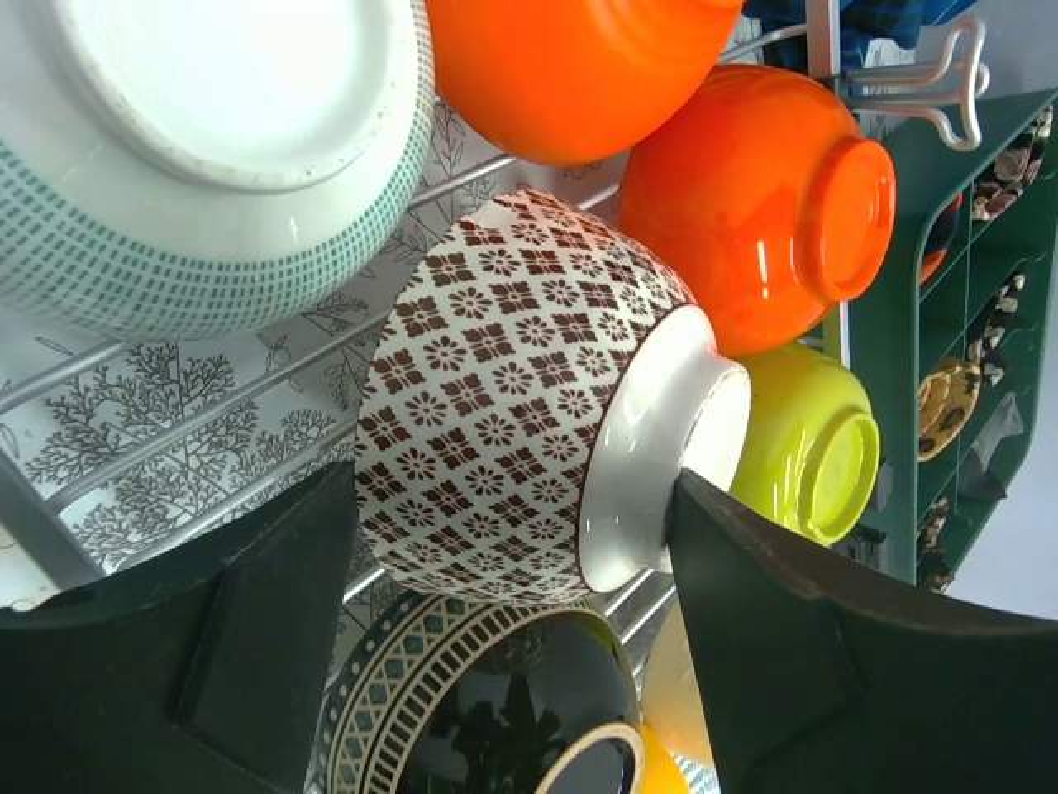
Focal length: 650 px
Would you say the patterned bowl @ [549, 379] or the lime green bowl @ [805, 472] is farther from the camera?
The lime green bowl, it's more distant.

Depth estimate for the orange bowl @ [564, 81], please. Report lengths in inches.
Roughly 6.2 in.

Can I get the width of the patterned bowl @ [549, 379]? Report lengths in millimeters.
I'd put it at 68 mm.

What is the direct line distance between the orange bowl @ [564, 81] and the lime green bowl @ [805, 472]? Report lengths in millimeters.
That's roughly 178 mm.

